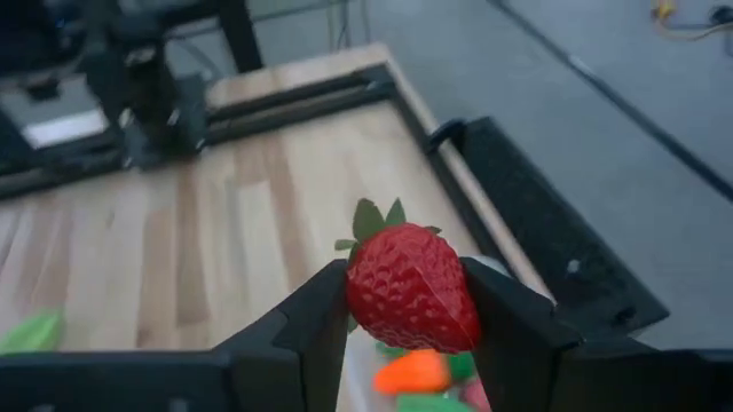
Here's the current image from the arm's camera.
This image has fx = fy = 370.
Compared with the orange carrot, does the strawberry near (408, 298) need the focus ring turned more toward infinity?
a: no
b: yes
a
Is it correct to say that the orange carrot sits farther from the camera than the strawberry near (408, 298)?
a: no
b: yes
b
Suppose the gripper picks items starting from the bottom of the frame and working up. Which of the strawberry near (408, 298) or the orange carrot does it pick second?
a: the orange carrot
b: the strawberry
b
